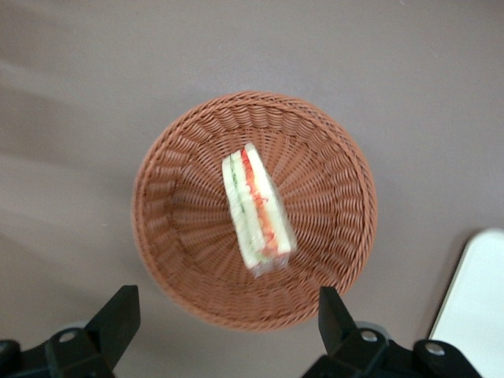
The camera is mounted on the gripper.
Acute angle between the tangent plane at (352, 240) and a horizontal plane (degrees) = 64
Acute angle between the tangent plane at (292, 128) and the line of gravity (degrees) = 29
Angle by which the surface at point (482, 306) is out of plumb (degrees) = 90
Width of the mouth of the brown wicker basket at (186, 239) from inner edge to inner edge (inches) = 10.7
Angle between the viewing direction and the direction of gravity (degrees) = 8
